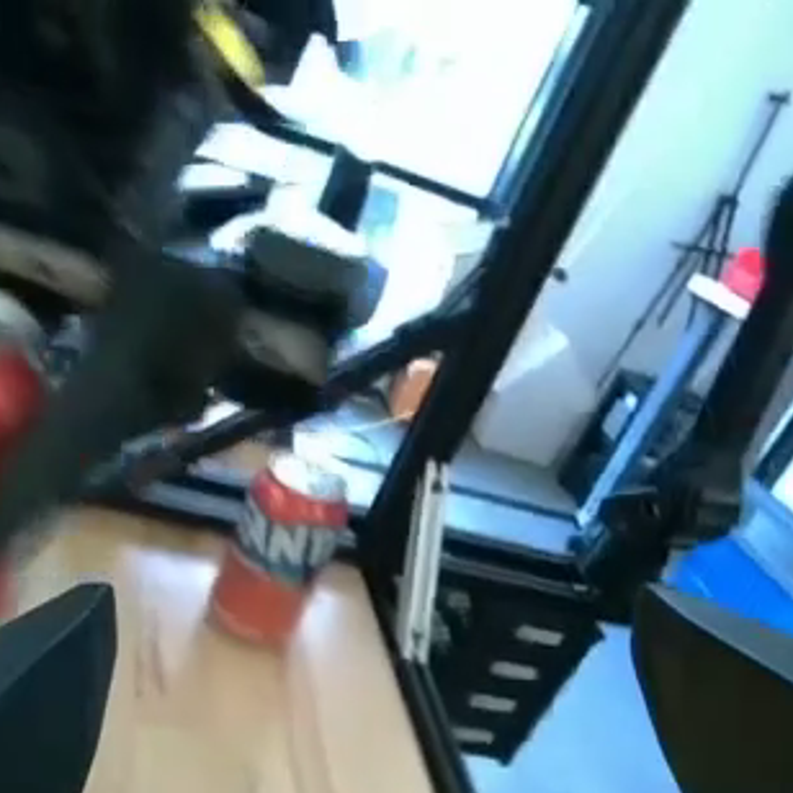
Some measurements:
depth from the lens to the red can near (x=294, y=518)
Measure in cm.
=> The red can near (x=294, y=518) sits about 51.8 cm away.
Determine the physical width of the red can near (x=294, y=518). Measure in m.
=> It measures about 0.062 m.
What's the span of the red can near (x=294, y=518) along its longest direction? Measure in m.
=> 0.126 m end to end.
